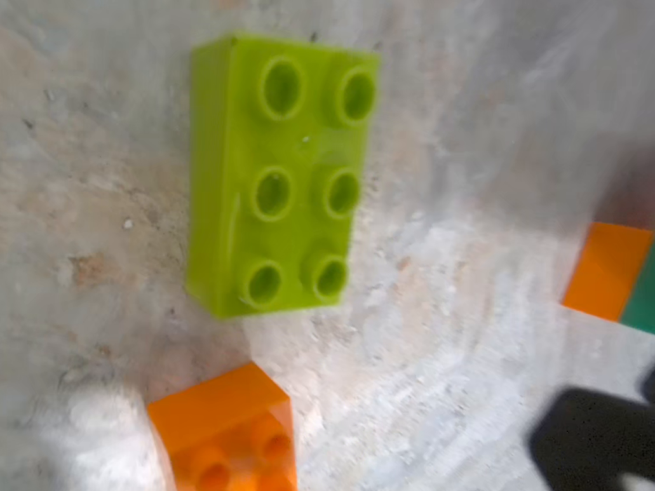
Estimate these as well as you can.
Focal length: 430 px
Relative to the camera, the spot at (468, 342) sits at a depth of 161 millimetres.
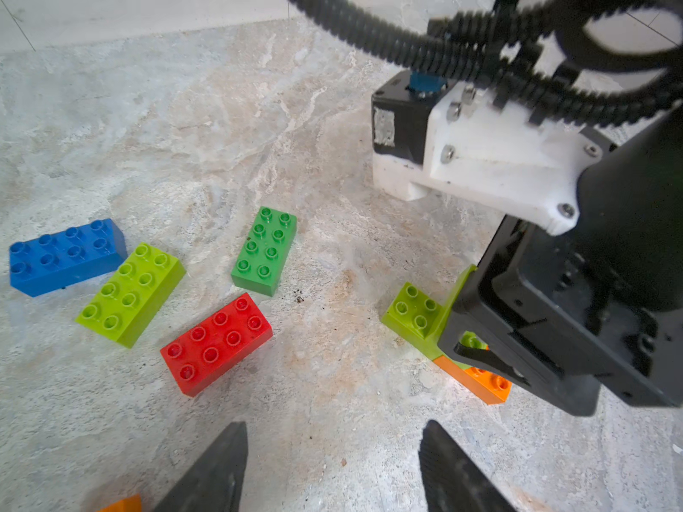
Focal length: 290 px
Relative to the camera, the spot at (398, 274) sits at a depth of 240 millimetres.
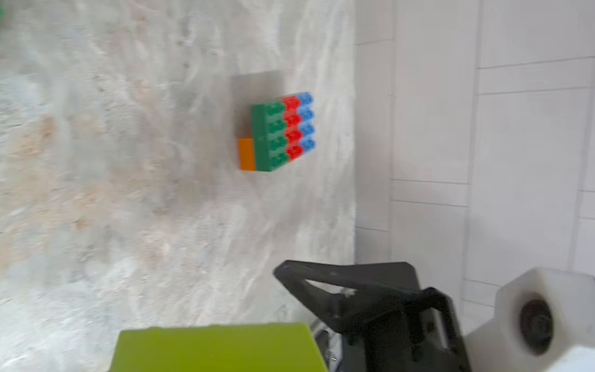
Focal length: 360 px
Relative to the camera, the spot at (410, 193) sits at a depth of 714 millimetres.
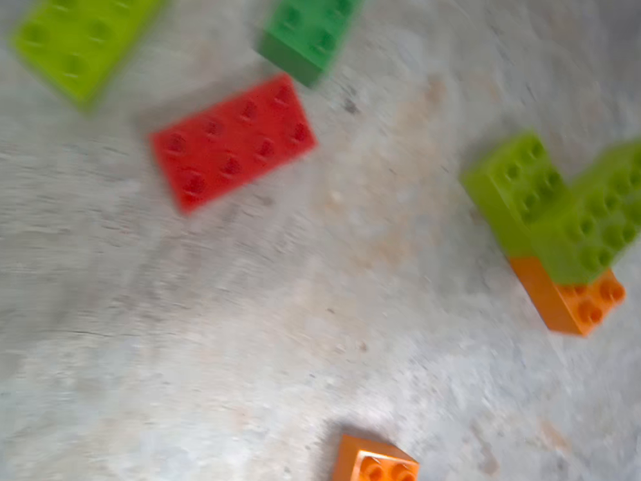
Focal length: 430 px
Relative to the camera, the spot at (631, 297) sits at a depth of 271 millimetres.
